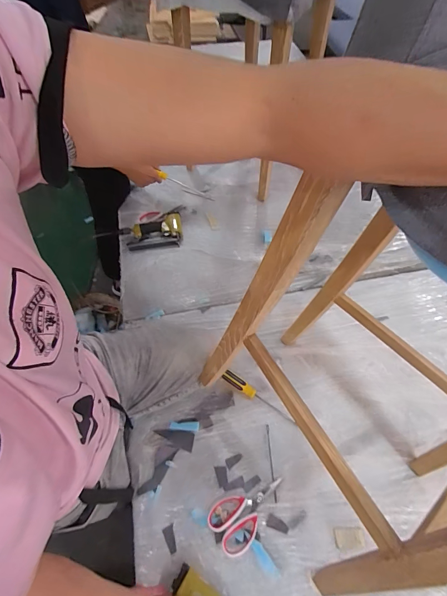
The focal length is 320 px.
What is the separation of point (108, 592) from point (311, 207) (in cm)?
60.7

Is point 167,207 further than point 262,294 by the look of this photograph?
Yes

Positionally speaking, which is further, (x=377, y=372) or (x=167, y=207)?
(x=167, y=207)

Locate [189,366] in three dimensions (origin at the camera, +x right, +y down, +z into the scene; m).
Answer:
(-0.076, 0.155, 0.726)

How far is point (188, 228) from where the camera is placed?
1161 millimetres

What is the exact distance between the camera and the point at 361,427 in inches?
31.45

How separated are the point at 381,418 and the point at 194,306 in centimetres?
59.1

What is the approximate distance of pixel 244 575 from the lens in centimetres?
64.7

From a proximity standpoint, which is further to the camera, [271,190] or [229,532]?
[271,190]

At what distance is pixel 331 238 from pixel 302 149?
0.947m

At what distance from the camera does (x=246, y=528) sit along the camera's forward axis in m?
0.683

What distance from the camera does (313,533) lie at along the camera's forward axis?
0.682 m

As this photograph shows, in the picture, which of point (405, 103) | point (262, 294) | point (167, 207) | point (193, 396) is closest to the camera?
point (405, 103)

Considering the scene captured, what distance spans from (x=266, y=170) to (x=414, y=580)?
3.700 ft

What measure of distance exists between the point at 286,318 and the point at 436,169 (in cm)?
78.1

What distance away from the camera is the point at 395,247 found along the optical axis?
3.583 feet

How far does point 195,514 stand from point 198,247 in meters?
0.764

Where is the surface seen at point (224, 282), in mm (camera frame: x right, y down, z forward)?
(4, -49, 1035)

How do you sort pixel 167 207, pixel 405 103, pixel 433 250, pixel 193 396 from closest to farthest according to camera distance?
1. pixel 405 103
2. pixel 433 250
3. pixel 193 396
4. pixel 167 207

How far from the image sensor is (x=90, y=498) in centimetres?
51.3

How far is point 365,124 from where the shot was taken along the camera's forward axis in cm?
20.1

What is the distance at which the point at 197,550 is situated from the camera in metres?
0.669

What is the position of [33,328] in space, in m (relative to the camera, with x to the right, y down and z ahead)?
(-0.139, 0.022, 0.235)
